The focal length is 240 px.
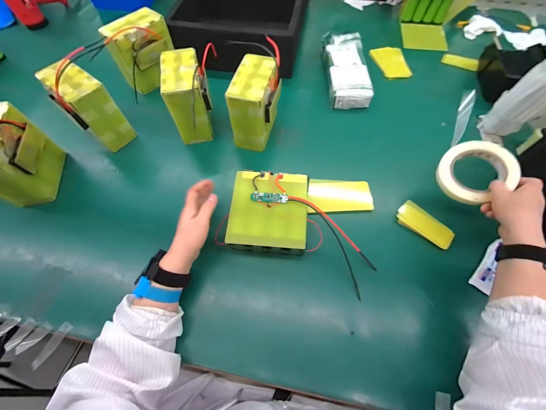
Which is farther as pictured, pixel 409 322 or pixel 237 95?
pixel 237 95

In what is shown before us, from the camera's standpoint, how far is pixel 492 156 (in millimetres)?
434

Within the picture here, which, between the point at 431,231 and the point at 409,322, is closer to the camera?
the point at 409,322

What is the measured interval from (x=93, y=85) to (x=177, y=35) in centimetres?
28.9

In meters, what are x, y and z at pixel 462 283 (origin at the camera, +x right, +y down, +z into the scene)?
(0.342, 0.141, 0.432)

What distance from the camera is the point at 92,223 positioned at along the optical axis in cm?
53.7

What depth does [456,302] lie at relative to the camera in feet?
1.379

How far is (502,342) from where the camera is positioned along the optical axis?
0.977 ft

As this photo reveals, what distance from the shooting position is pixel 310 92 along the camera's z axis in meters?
0.672

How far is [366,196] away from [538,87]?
15.39 inches

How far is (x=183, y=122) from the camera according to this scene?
0.530 metres

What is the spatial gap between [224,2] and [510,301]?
1068 mm

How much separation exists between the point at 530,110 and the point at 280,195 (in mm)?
573

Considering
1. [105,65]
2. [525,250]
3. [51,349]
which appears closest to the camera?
[525,250]

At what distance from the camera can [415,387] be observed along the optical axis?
0.367 meters

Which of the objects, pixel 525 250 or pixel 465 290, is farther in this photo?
pixel 465 290

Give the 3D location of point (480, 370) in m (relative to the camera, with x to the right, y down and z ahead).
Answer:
(0.271, 0.215, 0.312)

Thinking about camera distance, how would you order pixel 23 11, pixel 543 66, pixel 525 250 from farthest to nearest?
pixel 23 11, pixel 543 66, pixel 525 250

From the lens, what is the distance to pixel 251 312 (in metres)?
0.413

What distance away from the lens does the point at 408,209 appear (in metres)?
0.482

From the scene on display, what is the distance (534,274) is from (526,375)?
124 millimetres

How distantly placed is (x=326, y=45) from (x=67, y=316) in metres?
0.884

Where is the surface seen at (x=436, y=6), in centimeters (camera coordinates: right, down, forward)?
(52.8, -64.3, 77.5)
